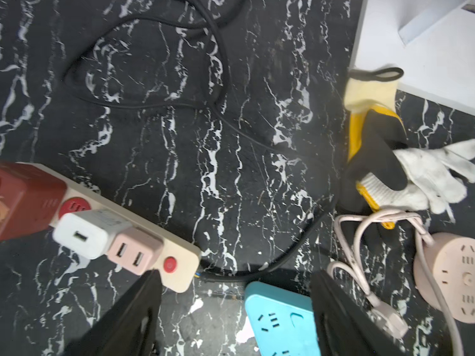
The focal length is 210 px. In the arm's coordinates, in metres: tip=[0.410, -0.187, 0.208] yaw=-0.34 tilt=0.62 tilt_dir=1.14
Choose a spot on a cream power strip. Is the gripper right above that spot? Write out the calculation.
Cream power strip: pixel (177, 264)
Going straight down, the gripper lands at: (228, 224)
Gap right in the image ≈ -0.060 m
Gap up in the image ≈ -0.038 m
Image right, in the arm's axes = (cos(yaw), sin(yaw)) = (cos(-0.34), sin(-0.34)) = (0.943, -0.333)
Image up, in the arm's axes = (-sin(yaw), cos(yaw)) = (0.333, 0.943)
Move = gap right × image right + gap up × image up = -0.060 × (0.943, -0.333) + (-0.038) × (0.333, 0.943) = (-0.069, -0.016) m
New position = tip + move = (0.410, -0.187) + (-0.069, -0.016) = (0.341, -0.203) m
Length of the move = √((-0.069)² + (-0.016)²) = 0.071 m
Lined up (within 0.02 m)? 0.071 ≥ 0.02, so no
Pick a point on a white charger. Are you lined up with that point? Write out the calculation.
White charger: pixel (86, 231)
Going straight down, the gripper lands at: (228, 224)
Gap right in the image ≈ -0.130 m
Gap up in the image ≈ 0.007 m (measured in the arm's xy plane; from this camera angle, the point appears below the landing spot)
Image right, in the arm's axes = (cos(yaw), sin(yaw)) = (cos(-0.34), sin(-0.34)) = (0.943, -0.333)
Image up, in the arm's axes = (-sin(yaw), cos(yaw)) = (0.333, 0.943)
Move = gap right × image right + gap up × image up = -0.130 × (0.943, -0.333) + 0.007 × (0.333, 0.943) = (-0.120, 0.050) m
New position = tip + move = (0.410, -0.187) + (-0.120, 0.050) = (0.290, -0.137) m
Length of the move = √((-0.120)² + 0.050²) = 0.130 m
Lined up (within 0.02 m)? 0.130 ≥ 0.02, so no
